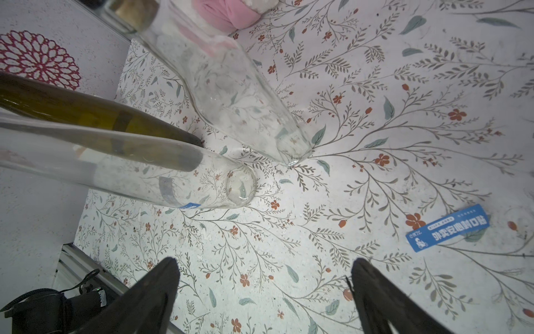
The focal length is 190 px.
### Would the gripper still be short of the blue label at pixel (468, 220) after advancing 200 millimeters in the direction it points?
[a] No
[b] Yes
a

### Can you see if the blue label at pixel (468, 220) is left of the fingertips?
[a] No
[b] Yes
a

